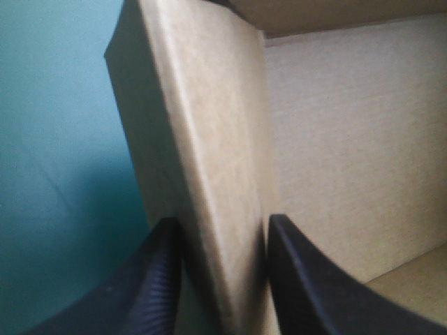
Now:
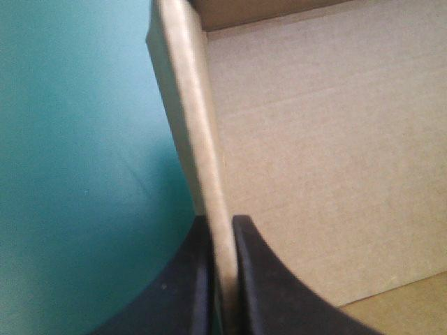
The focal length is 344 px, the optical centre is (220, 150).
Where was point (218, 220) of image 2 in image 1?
moved
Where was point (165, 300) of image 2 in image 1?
on the gripper
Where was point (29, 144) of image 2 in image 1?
out of view
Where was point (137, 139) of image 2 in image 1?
[61, 152]
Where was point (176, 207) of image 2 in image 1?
[98, 223]
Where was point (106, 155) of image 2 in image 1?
[26, 167]
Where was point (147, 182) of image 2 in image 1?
[68, 196]
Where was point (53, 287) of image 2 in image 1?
out of view
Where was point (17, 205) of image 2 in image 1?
out of view
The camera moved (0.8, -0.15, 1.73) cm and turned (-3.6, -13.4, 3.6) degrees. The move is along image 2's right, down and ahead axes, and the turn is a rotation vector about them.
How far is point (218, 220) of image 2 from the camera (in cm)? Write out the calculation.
Same point in image 1: it moved, so can't triangulate
Depth ≈ 8.7 cm
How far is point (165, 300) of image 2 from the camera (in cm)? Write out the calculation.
Same point in image 1: it moves with the camera, so can't triangulate
Depth ≈ 7.0 cm
